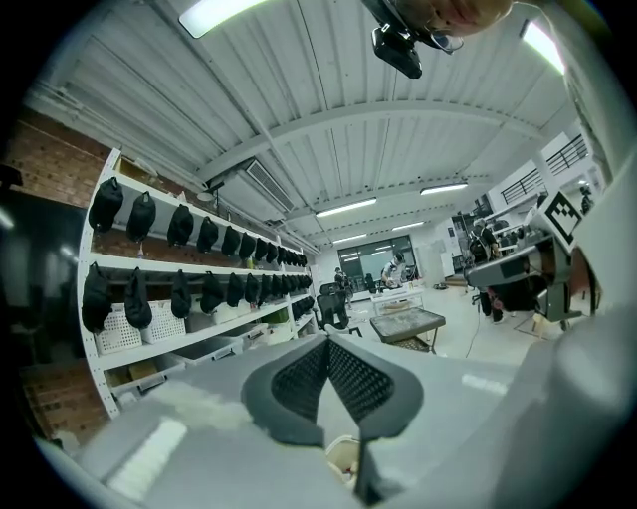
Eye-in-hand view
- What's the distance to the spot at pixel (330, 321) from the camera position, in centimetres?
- 233.4 centimetres
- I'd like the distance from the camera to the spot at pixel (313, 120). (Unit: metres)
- 1.176 metres
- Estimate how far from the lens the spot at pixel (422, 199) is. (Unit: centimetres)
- 332.6 centimetres
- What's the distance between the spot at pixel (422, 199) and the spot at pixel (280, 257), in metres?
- 3.786 metres
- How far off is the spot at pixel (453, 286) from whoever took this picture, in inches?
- 157.4 inches
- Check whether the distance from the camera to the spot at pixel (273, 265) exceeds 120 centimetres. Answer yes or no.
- Yes
